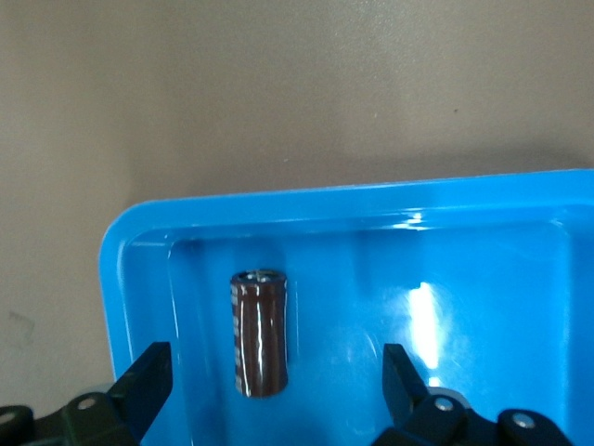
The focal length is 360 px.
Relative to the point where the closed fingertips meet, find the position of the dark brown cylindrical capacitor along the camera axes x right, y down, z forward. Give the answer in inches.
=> (-0.4, -1.2, 0.6)
